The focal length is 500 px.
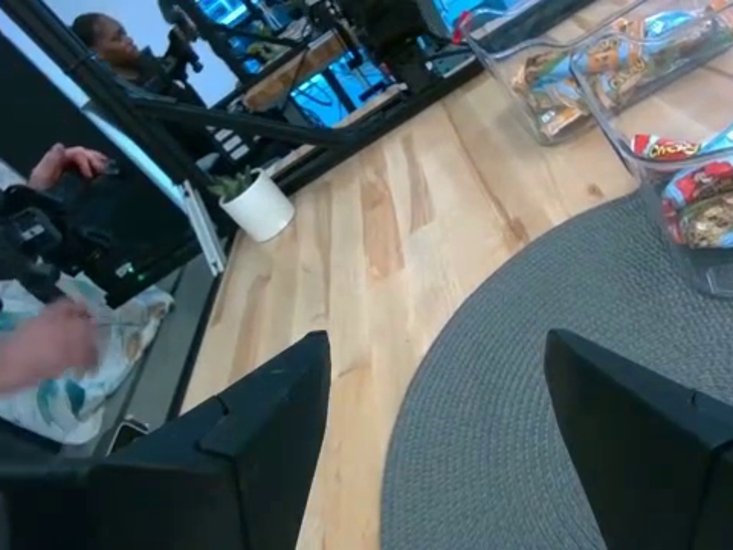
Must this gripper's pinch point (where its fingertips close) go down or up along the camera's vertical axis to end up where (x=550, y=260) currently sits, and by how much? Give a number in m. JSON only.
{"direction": "up", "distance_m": 0.029}

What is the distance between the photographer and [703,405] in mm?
66

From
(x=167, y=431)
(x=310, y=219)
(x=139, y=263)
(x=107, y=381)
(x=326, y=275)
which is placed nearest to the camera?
(x=167, y=431)

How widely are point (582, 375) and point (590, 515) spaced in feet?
0.608

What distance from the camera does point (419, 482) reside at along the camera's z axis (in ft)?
0.974

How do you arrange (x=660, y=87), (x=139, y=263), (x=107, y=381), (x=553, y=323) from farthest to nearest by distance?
(x=107, y=381) > (x=139, y=263) > (x=660, y=87) > (x=553, y=323)

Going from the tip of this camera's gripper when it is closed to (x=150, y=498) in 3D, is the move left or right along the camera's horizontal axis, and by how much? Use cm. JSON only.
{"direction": "left", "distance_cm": 3.7}

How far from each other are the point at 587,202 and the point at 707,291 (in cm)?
13.1

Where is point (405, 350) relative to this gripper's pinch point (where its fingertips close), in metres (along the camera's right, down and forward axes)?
(0.012, 0.040, 0.276)

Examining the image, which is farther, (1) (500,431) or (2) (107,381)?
(2) (107,381)

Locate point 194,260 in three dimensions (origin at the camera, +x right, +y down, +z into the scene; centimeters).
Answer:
(-27.0, -2.3, 80.9)

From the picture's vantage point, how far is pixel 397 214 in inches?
21.27

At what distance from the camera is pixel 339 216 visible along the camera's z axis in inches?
24.41

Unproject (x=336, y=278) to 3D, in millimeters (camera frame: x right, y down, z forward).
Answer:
(-30, 4, 521)

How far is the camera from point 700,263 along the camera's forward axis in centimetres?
28.1

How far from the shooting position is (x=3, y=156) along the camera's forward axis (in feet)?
9.384

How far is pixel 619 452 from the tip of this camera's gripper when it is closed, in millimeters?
41

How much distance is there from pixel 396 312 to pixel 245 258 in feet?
1.126

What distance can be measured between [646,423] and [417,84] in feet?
2.302

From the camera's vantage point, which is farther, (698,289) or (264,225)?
(264,225)

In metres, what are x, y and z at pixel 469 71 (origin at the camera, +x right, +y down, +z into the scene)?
(0.144, -0.284, 0.682)

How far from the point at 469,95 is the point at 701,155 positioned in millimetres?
407

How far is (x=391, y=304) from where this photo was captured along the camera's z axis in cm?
43.4

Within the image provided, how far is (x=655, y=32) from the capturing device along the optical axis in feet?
1.351

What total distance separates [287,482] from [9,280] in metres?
0.796

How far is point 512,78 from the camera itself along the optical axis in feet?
1.446

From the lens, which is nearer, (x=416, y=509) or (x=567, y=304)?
(x=416, y=509)
